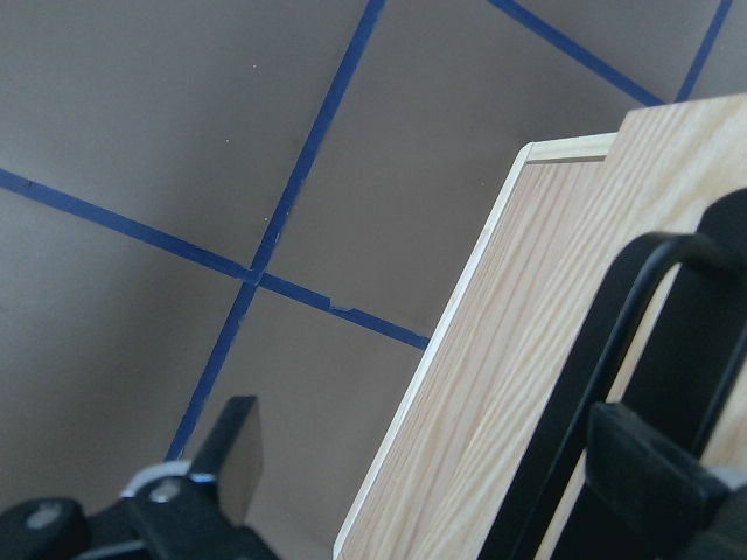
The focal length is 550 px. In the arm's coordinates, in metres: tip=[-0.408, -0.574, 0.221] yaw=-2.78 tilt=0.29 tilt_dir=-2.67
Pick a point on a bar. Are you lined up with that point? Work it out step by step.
Bar: pixel (623, 330)
Spot straight below the gripper: (314, 283)
Error right in the image ≈ 0.039 m
Error up in the image ≈ 0.030 m (measured in the arm's xy plane; from this camera angle, the point appears below the landing spot)
Image right, in the arm's axes = (cos(yaw), sin(yaw)) = (cos(-2.78), sin(-2.78)) = (-0.935, -0.354)
Image up, in the arm's axes = (-sin(yaw), cos(yaw)) = (0.354, -0.935)
Move = error right × image right + error up × image up = 0.039 × (-0.935, -0.354) + 0.030 × (0.354, -0.935) = (-0.026, -0.042) m
Goal = tip + move = (-0.408, -0.574) + (-0.026, -0.042) = (-0.434, -0.616) m
Distance to move = √((-0.026)² + (-0.042)²) = 0.049 m
Lined up (within 0.02 m)? 0.049 ≥ 0.02, so no
